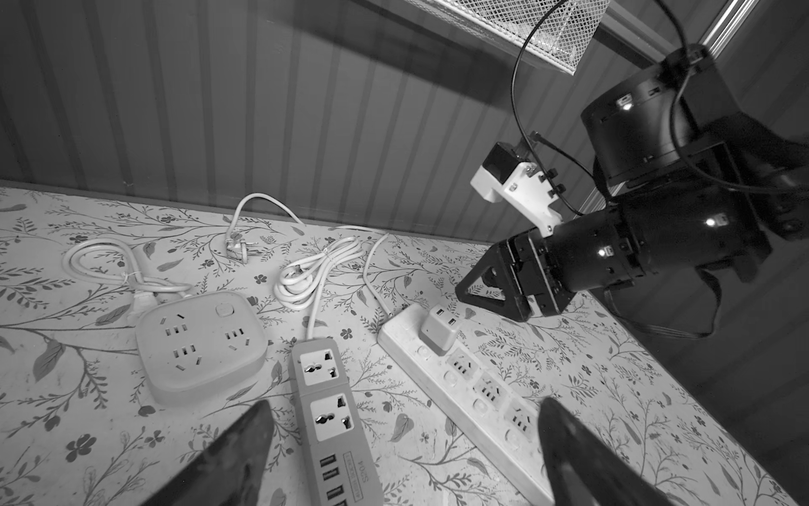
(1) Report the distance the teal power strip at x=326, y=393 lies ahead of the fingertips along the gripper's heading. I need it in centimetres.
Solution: In the pointing direction, the distance still to close between the jaws and the teal power strip at x=326, y=393 is 12.9 cm.
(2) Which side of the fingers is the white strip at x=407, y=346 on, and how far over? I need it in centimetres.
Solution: Laterally, the white strip at x=407, y=346 lies away from the gripper tips by 0.5 cm to the right.
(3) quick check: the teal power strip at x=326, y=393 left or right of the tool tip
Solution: From the hand's current position, the teal power strip at x=326, y=393 is to the left.
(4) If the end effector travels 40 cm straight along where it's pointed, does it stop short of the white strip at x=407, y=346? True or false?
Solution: False.
